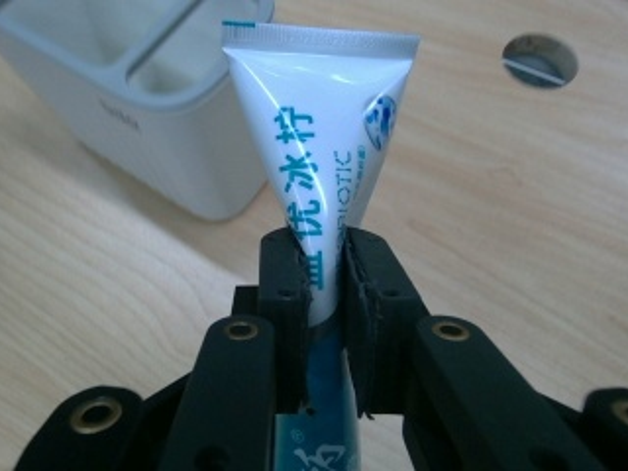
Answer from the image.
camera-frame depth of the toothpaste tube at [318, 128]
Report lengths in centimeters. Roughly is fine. approx. 9 cm
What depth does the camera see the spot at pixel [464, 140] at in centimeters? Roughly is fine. approx. 28 cm
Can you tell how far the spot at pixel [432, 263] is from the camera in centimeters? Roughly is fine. approx. 25 cm
